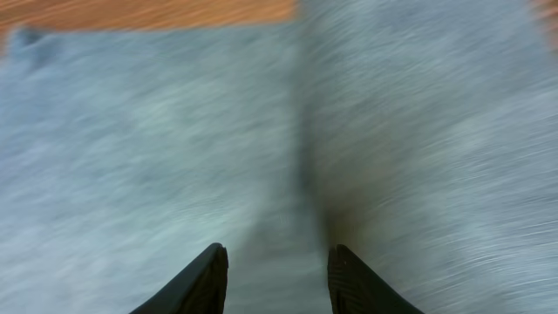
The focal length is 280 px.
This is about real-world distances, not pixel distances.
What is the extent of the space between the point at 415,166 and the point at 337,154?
0.047m

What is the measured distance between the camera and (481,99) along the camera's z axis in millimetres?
173

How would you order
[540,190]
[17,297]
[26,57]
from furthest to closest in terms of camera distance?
1. [26,57]
2. [17,297]
3. [540,190]

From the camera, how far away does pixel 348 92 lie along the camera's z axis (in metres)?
0.183

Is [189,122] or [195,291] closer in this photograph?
[195,291]

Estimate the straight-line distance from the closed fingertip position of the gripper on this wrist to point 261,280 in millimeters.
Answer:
90

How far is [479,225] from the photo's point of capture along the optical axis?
6.44 inches

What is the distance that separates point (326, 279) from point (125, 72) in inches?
7.74

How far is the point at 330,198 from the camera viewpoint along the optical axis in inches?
6.91

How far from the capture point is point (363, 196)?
173 millimetres

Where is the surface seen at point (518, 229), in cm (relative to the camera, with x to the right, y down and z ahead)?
(13.9, 4.3, 16.1)

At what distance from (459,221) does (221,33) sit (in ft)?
0.644

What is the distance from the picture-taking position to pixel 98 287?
18.5 cm

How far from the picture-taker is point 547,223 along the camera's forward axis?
6.29 inches

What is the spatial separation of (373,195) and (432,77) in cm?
8.5

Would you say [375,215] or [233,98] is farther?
[233,98]

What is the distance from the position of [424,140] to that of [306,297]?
0.392 feet

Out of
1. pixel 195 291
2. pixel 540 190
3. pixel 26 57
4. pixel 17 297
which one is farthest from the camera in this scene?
pixel 26 57

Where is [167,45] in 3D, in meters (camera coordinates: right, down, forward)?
(-0.078, -0.079, 0.203)

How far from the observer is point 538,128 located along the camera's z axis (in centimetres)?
16.7

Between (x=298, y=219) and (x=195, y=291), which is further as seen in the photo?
(x=298, y=219)

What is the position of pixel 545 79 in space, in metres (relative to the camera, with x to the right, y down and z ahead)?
(0.164, -0.046, 0.171)

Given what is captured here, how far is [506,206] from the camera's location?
0.163m

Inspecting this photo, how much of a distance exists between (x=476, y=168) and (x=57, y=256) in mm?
278

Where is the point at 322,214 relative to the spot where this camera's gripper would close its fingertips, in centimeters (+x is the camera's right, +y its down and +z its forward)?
(2.8, 0.1, 8.0)

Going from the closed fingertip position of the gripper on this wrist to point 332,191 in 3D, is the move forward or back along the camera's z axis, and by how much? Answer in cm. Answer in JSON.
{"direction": "forward", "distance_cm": 8.1}

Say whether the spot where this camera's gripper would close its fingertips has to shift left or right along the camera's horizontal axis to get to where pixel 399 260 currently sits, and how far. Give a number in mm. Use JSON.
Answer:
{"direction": "right", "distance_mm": 73}
